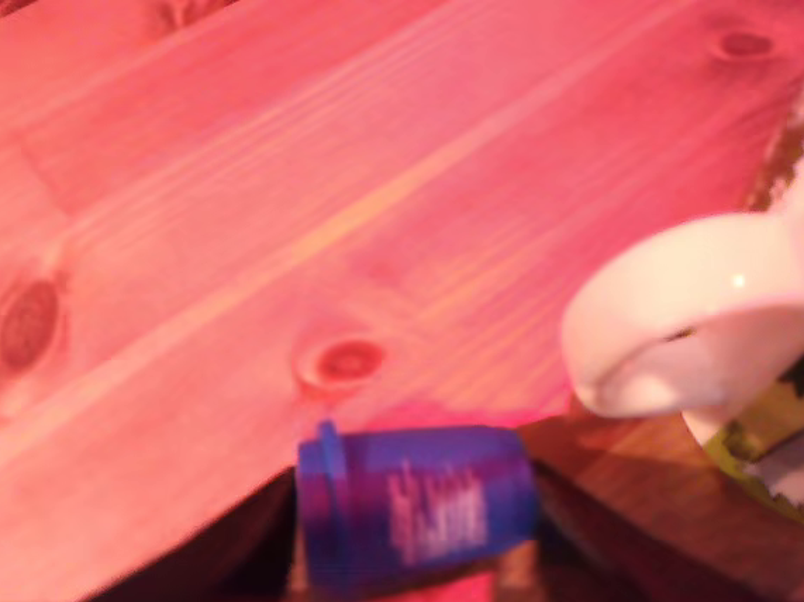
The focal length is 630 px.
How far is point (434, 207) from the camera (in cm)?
17.6
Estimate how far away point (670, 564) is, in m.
0.085
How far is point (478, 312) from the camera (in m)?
0.161
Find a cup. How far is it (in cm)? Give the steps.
Location: (396, 505)
Edges: (299, 511), (537, 511)
Apparent size = 537 - 299 = 238 px
Actual size ≈ 4.2 cm
Distance = focal length * actual size / apparent size = 630 * 4.2 / 238 = 11.1 cm
